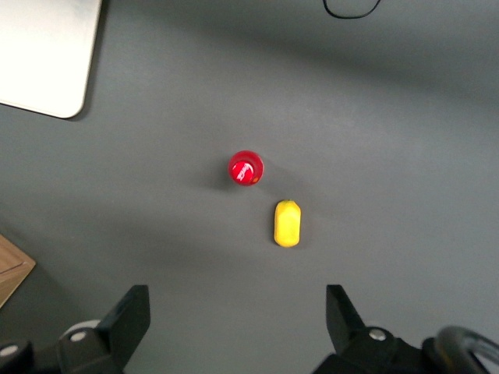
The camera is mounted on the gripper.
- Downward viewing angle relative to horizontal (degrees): 84
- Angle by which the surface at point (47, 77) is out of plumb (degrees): 89
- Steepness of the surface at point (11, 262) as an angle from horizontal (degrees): 89
